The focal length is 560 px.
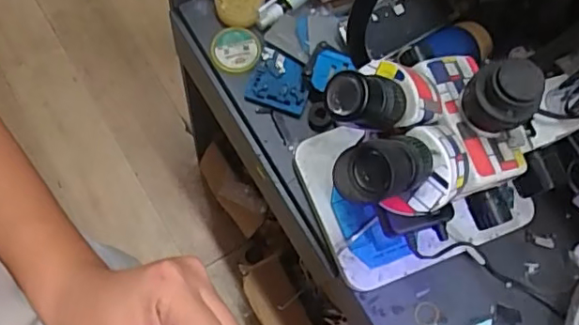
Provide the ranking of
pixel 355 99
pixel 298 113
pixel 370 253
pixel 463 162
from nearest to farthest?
pixel 355 99 < pixel 463 162 < pixel 370 253 < pixel 298 113

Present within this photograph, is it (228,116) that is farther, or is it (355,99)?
(228,116)

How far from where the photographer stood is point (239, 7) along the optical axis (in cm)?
77.9

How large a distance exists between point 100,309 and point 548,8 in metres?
0.640

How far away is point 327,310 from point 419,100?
0.823 meters

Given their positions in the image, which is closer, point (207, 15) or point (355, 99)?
point (355, 99)

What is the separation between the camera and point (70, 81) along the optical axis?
5.104 ft

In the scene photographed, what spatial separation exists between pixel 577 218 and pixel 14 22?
1.522 m

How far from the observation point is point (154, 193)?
148.2 cm

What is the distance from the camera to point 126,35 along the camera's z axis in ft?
5.228

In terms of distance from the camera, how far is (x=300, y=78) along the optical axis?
74.1 cm

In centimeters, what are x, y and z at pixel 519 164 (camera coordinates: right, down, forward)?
(18.6, 0.2, 47.6)

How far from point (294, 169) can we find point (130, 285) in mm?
417

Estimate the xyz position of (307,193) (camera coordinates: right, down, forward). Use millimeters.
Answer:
(21, 39, 706)

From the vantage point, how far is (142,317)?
308 mm

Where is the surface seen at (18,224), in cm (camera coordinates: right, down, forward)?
(-18.4, 4.2, 36.8)

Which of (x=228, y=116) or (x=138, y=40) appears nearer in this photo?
(x=228, y=116)

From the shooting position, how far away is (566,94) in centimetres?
55.1

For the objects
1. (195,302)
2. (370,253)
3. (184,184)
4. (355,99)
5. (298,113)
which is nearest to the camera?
(195,302)

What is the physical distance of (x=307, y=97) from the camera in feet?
2.454

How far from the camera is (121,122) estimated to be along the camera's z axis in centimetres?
152.2

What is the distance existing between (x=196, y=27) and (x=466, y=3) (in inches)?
14.25
